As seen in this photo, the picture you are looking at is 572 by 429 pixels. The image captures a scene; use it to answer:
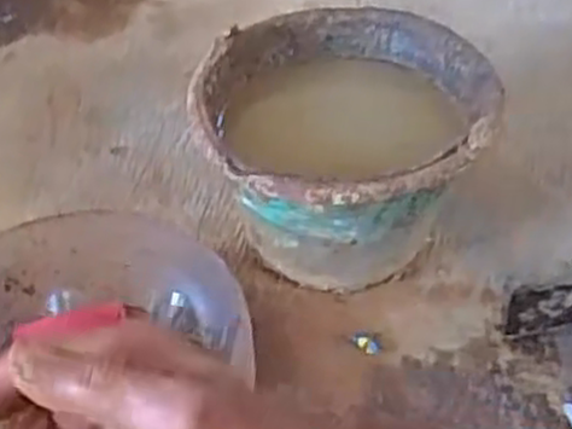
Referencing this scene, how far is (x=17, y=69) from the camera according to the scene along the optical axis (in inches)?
41.80

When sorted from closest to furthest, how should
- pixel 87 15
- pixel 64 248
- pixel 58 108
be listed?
1. pixel 64 248
2. pixel 58 108
3. pixel 87 15

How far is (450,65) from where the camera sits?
816 mm

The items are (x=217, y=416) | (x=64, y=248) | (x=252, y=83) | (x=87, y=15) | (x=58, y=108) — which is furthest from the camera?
(x=87, y=15)

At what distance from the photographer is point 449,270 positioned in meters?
0.830

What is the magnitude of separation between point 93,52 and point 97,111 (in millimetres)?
136

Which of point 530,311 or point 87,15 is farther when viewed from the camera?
point 87,15

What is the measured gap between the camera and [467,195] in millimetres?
899

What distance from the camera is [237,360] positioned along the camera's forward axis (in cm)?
65.4

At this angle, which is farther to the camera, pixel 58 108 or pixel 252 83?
pixel 58 108

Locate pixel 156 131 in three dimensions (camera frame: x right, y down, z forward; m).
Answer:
(-0.142, -0.091, 0.999)

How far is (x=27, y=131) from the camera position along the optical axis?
0.985m

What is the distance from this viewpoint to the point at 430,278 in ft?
2.710

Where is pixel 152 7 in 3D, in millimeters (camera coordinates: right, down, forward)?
(-173, -268, 1185)

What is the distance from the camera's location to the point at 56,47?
1109 mm

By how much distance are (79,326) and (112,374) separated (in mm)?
453

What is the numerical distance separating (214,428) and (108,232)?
43.0 centimetres

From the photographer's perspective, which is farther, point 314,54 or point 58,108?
point 58,108

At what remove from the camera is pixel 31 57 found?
108.1 centimetres

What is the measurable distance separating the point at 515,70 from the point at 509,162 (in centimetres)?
16.3

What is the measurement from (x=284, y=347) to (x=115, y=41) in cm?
54.2

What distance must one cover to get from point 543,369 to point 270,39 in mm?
368

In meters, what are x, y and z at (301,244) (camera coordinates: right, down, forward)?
(0.012, 0.025, 0.765)
